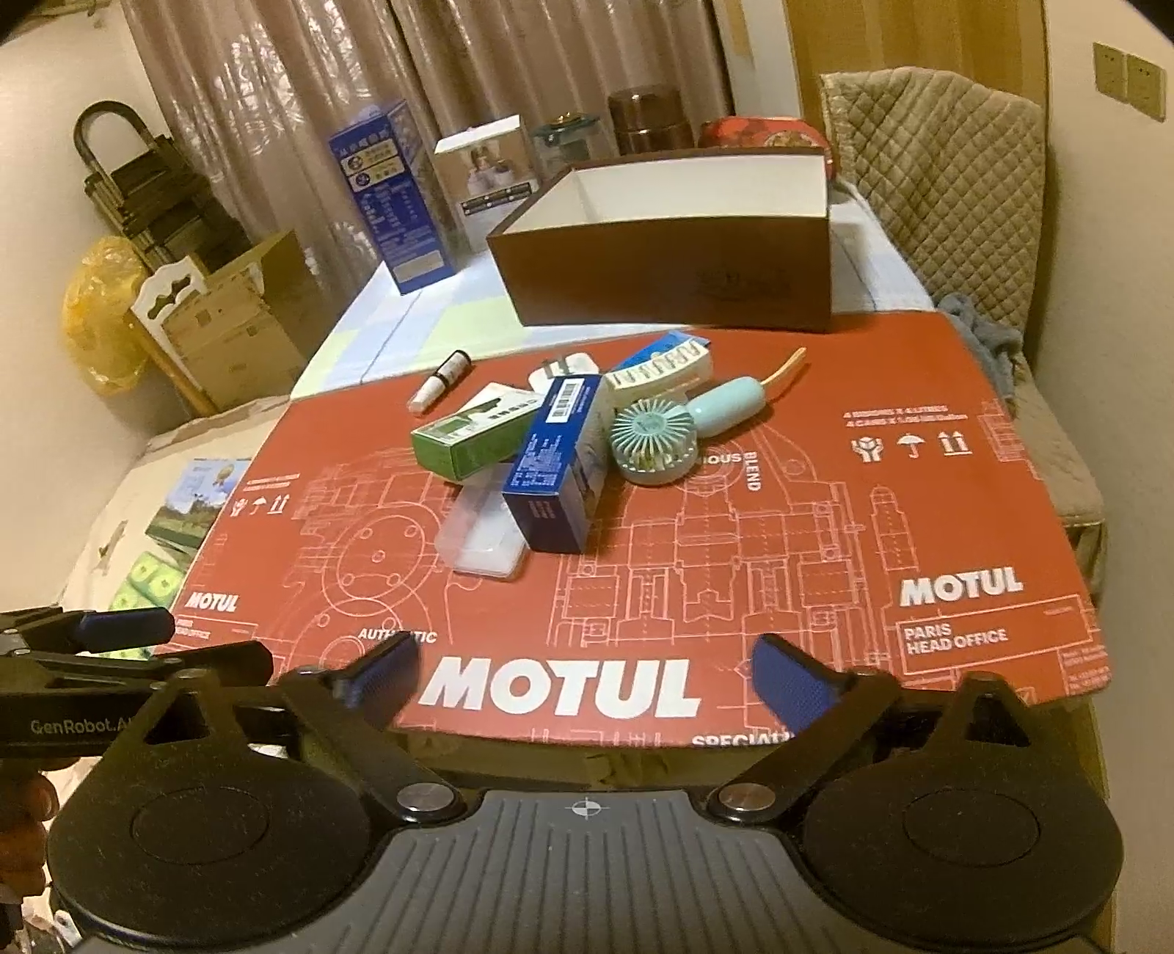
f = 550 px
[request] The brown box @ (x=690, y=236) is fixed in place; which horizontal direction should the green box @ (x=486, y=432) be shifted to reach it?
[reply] right
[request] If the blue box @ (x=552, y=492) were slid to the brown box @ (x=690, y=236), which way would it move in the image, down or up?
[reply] up
